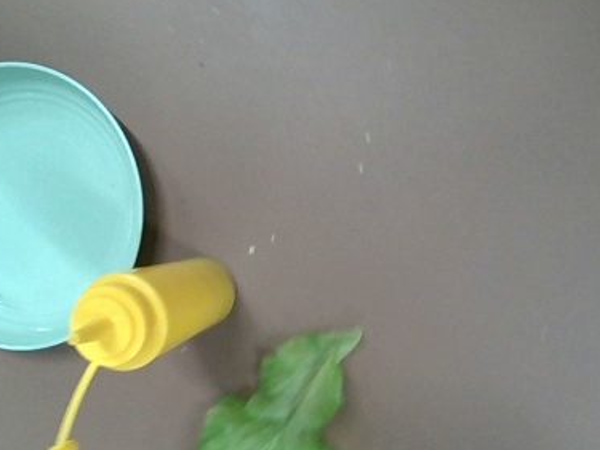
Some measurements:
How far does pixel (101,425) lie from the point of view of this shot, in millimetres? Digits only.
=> 439
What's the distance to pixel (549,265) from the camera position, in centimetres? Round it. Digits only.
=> 39
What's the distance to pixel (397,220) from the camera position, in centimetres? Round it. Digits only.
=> 40
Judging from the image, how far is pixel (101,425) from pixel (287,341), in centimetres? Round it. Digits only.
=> 16
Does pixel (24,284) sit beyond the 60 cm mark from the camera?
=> No.
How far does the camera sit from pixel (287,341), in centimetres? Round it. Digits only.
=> 41
